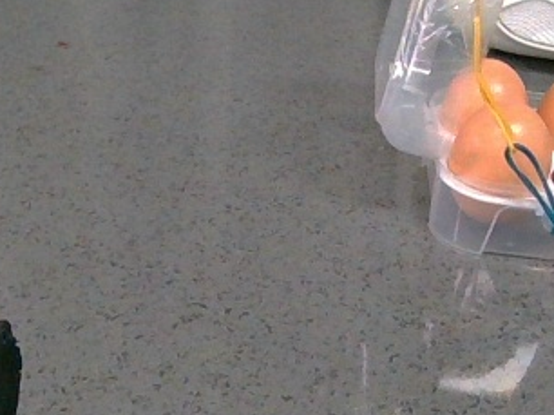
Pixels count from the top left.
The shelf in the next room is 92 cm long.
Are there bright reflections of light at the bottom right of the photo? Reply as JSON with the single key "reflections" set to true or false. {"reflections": true}
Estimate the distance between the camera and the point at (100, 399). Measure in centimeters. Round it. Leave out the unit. 25
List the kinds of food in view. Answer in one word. Eggs
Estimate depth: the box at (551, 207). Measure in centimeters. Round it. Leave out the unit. 31
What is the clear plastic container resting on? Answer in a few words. A grey speckled surface
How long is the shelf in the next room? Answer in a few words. 92 cm
